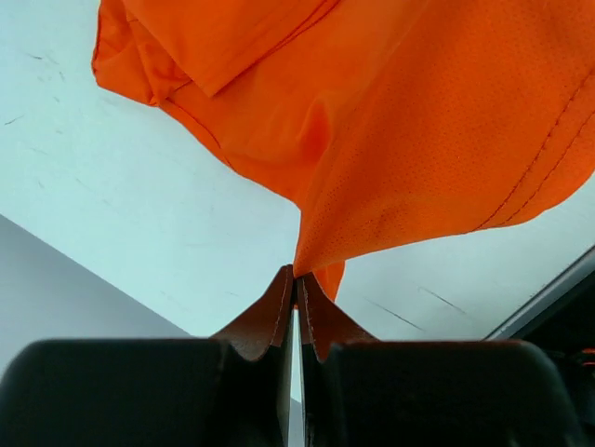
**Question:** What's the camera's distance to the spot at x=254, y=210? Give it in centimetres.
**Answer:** 33.3 cm

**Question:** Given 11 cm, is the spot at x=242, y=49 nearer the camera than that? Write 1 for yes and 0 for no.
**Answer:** 0

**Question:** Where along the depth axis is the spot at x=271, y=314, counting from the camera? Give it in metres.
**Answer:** 0.092 m

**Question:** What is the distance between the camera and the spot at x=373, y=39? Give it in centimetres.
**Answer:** 21.3 cm

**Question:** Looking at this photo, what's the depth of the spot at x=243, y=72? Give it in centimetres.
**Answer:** 26.4 cm

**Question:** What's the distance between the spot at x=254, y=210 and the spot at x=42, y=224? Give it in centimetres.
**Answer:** 35.0 cm

